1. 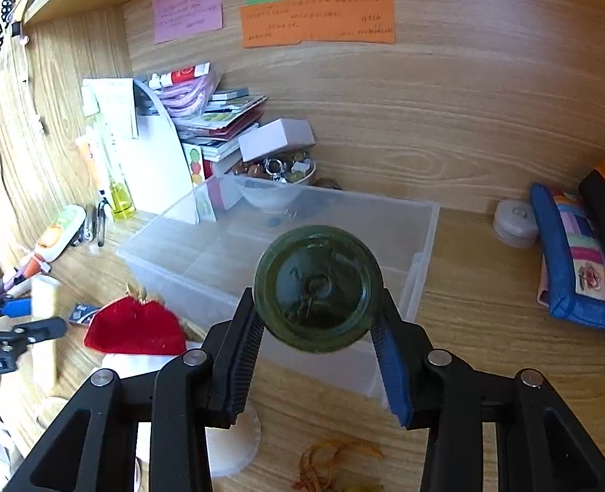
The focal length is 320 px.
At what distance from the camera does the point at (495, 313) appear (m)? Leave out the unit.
0.253
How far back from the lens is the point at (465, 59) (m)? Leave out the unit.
0.274
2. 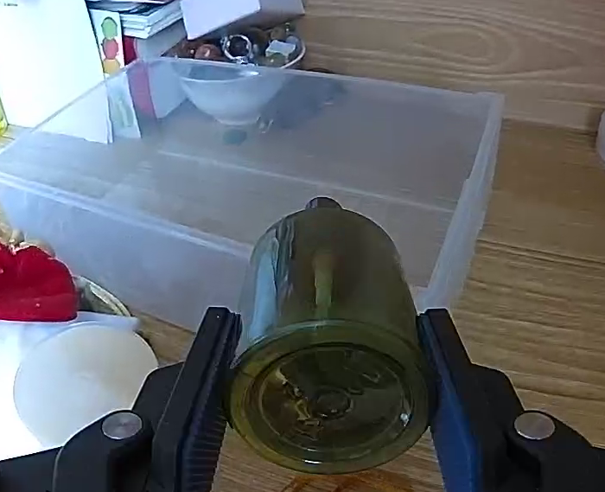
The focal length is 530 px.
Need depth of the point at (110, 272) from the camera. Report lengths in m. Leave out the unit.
0.264
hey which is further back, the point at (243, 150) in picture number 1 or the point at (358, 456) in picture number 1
point at (243, 150) in picture number 1
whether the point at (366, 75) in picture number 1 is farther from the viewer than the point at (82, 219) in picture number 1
No.
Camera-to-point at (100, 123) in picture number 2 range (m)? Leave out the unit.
0.343
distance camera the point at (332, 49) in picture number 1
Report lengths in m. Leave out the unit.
0.331
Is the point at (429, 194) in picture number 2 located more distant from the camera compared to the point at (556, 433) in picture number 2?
Yes.
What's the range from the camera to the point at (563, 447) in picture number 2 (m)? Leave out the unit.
0.070
